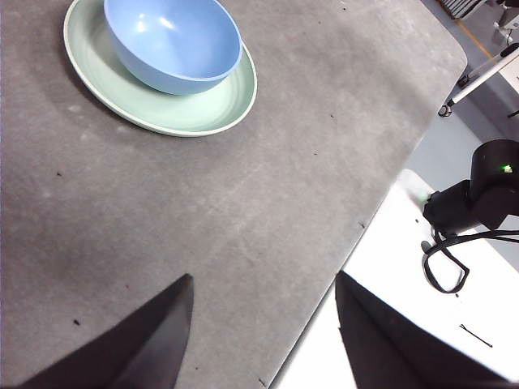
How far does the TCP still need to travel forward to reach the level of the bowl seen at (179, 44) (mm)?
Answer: About 348 mm along the axis.
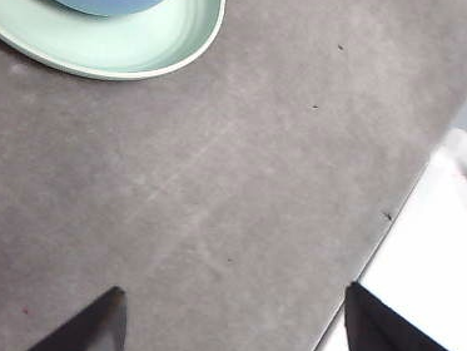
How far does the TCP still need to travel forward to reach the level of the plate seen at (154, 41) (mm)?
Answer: About 311 mm along the axis.
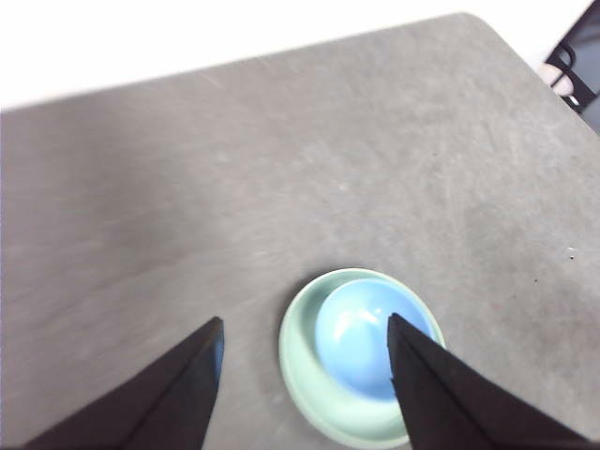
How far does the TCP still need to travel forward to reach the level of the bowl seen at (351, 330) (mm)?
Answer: About 335 mm along the axis.
